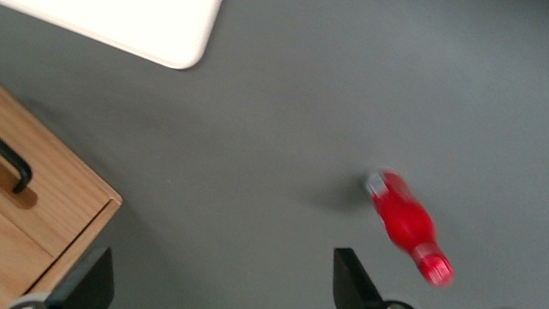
[request] With respect to the gripper, is the red bottle at 405,224 located on the left or on the right?
[reply] Right!
[request] Approach-axis distance from fingertips to the red bottle at 405,224, please. Use cm.
[reply] 24.2 cm from the fingertips.
